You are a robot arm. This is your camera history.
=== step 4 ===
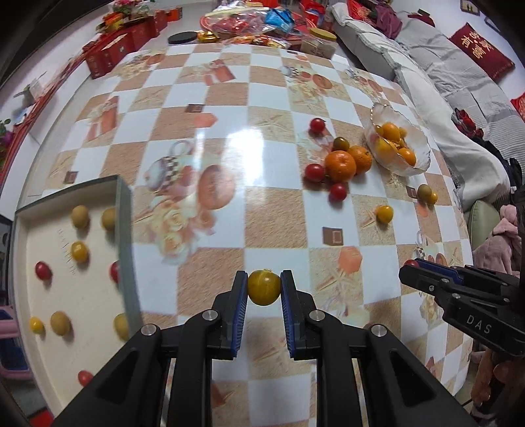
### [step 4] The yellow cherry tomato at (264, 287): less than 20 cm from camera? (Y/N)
Y

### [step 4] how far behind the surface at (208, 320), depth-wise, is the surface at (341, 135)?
19.0 cm

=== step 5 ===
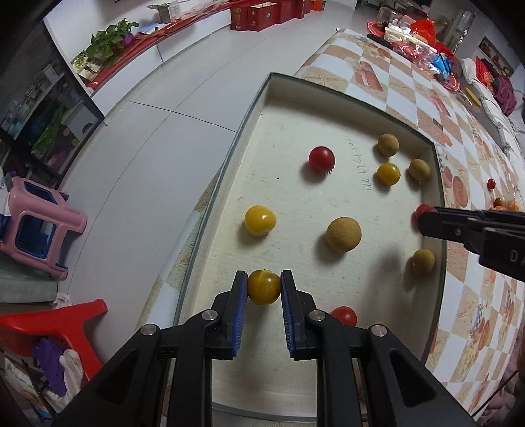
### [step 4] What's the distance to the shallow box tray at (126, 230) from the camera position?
16.3 cm

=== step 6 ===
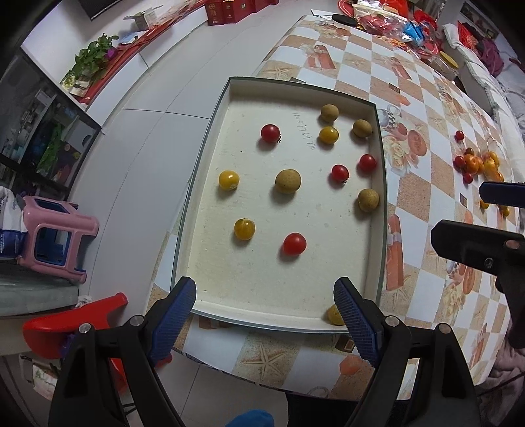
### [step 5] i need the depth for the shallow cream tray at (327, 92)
17.0 cm

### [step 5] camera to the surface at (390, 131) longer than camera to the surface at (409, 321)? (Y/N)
Y

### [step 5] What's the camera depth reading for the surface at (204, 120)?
87.1 cm

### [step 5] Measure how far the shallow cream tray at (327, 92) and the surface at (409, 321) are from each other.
24.6 cm

